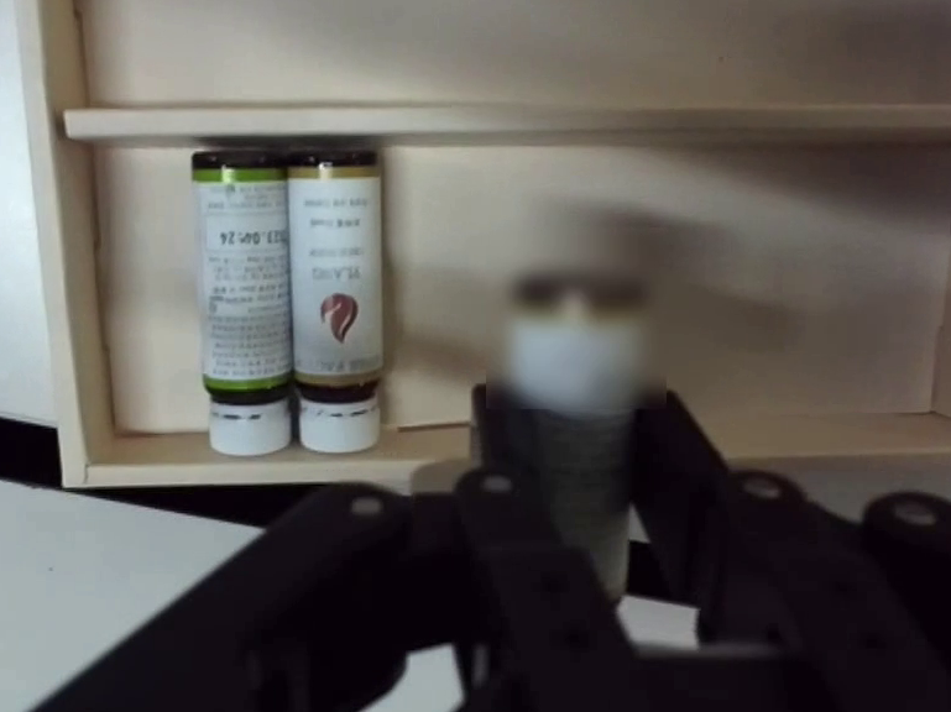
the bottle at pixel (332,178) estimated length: 7.8 cm.
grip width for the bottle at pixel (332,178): 2.3 cm.
